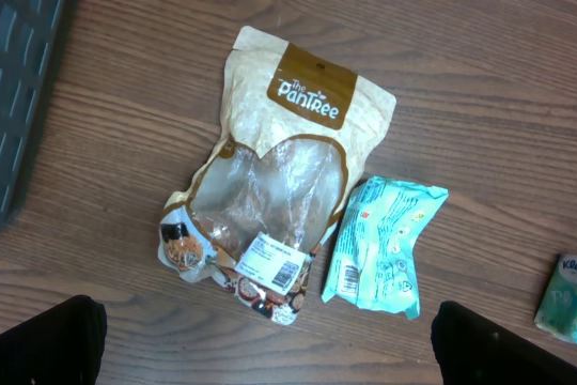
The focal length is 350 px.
If a caption for this image read 'the brown Pantree pouch is on the left, the tissue pack is on the right', would the caption contain an error? no
A stop to keep the tissue pack from being dragged toward the gripper should go on which side of the tissue pack, right or left, in the camera's view? left
In a horizontally flipped print of this photo, which half, left or right, should you tell a friend to check for the teal packet at (384, 246)? left
With x counting up from the image's left edge, would assigning the brown Pantree pouch's x to the teal packet at (384, 246) by mistake give an x that is too large or too small? too small
